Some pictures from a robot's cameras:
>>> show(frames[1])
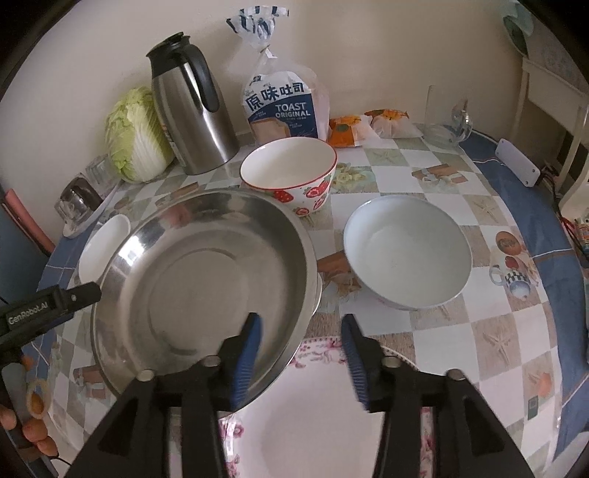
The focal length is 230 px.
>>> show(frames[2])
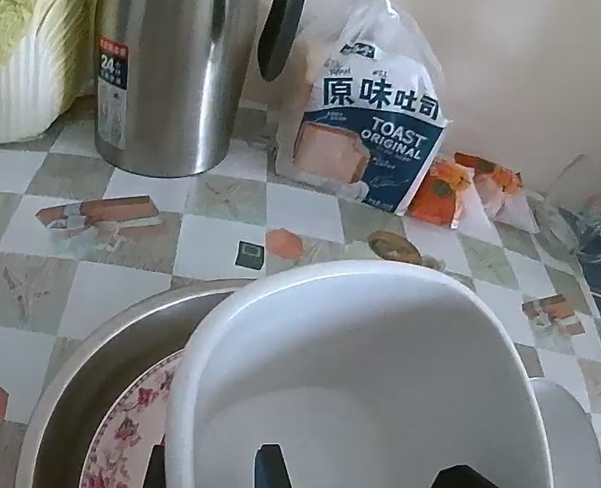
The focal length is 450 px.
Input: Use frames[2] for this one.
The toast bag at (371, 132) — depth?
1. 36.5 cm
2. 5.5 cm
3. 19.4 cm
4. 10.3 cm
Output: 1
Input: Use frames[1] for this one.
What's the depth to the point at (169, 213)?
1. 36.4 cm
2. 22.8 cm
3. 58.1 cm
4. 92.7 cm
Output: 2
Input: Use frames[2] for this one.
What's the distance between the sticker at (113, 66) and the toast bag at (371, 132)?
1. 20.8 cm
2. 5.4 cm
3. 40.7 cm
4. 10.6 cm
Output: 1
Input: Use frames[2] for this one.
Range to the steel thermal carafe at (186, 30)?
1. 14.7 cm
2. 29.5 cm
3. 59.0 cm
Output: 2
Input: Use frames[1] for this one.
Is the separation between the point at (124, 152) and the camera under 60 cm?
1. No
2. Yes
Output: 2
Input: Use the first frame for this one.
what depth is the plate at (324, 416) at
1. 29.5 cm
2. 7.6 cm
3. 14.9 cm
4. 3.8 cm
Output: 3
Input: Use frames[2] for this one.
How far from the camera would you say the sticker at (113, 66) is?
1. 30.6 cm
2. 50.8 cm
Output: 1
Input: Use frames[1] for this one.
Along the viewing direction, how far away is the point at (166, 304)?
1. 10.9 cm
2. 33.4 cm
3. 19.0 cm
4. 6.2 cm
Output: 3
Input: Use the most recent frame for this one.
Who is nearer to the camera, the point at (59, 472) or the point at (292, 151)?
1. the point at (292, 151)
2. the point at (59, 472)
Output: 2
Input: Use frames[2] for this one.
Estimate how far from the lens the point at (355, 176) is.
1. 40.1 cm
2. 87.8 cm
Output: 1
